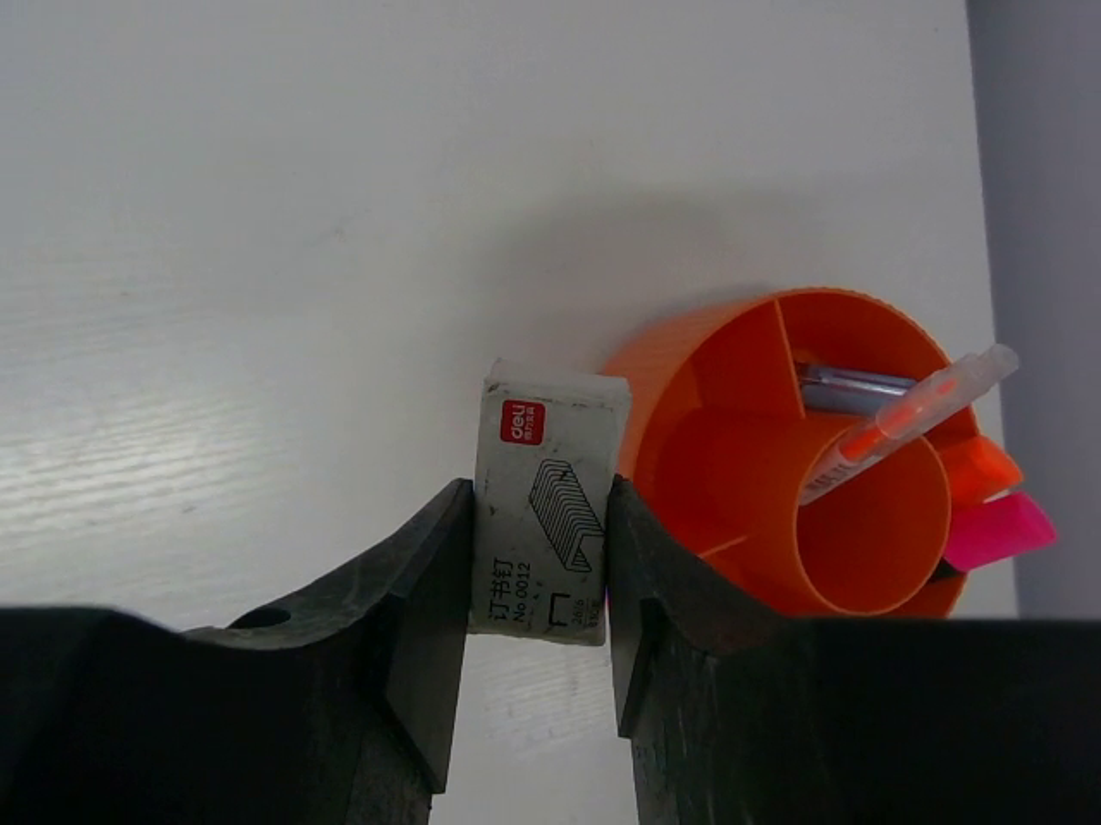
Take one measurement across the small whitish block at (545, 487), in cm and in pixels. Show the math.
Physical size ≈ 5.4 cm
Edges: (529, 636), (559, 370)
Size in pixels = √((559 − 529)² + (636 − 370)²) = 268 px
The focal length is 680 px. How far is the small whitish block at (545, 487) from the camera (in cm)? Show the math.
Depth = focal length × physical size / size in pixels = 680 × 5.4 / 268 = 13.7 cm
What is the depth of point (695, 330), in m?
0.22
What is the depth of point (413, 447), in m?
0.28
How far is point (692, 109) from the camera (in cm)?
31.4
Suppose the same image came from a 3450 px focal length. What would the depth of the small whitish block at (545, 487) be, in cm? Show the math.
Depth = focal length × physical size / size in pixels = 3450 × 5.4 / 268 = 69.5 cm
